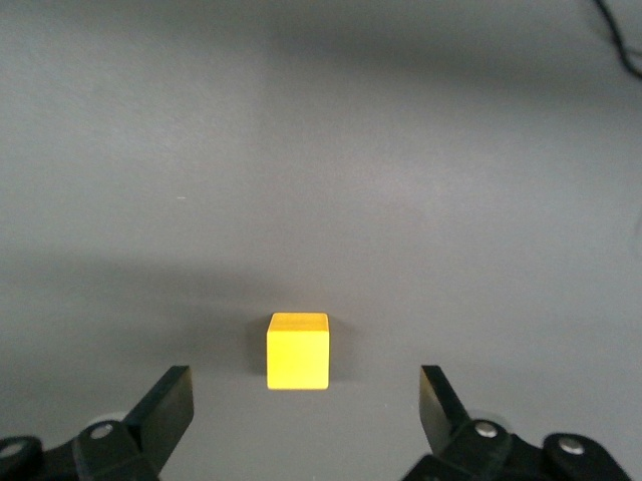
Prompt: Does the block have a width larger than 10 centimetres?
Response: No

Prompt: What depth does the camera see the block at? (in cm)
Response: Approx. 30.8 centimetres

